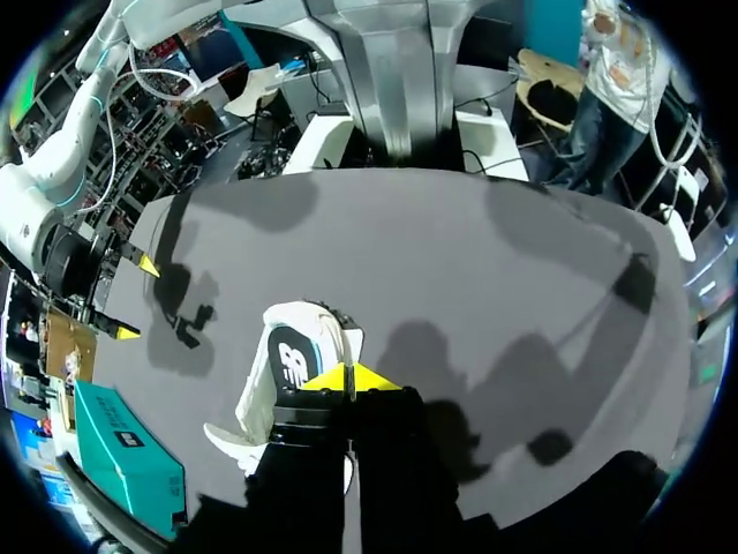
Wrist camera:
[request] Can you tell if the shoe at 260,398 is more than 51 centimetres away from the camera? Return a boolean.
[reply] false
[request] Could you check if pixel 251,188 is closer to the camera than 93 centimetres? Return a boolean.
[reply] true
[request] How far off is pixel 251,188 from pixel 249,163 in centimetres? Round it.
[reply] 146
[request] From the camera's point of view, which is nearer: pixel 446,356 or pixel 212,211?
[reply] pixel 446,356
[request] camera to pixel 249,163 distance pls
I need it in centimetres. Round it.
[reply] 160
